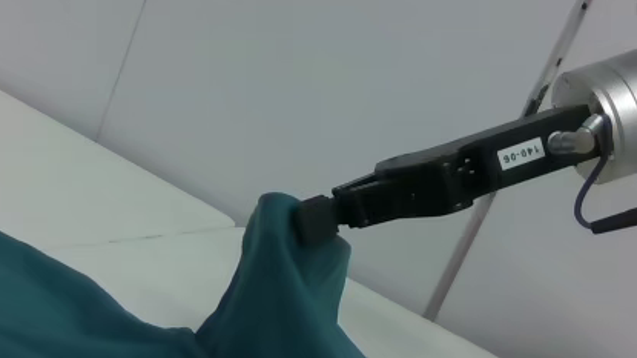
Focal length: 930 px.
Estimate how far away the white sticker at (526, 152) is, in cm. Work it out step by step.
Actual span ≈ 2.2 cm
Edges: (499, 161), (543, 147)
Apparent span = √((543 − 499)² + (161 − 147)²) = 46 px
Distance from the camera = focal length × actual span ÷ apparent span = 930 × 2.2 ÷ 46 = 44.5 cm
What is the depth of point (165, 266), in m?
0.682
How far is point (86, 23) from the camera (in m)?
0.978
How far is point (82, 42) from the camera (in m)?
0.983
